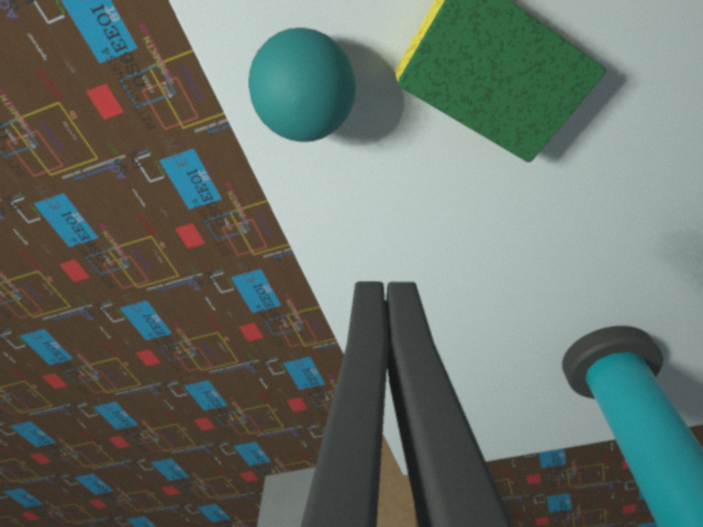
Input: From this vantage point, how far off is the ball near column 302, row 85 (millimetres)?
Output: 259 mm
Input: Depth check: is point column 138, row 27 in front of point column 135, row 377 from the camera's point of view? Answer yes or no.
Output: yes
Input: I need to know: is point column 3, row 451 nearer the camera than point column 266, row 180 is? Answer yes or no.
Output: no
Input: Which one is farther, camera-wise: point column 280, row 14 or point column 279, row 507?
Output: point column 279, row 507
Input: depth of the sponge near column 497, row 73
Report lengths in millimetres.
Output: 282 mm
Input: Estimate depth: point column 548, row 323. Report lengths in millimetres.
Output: 448 mm
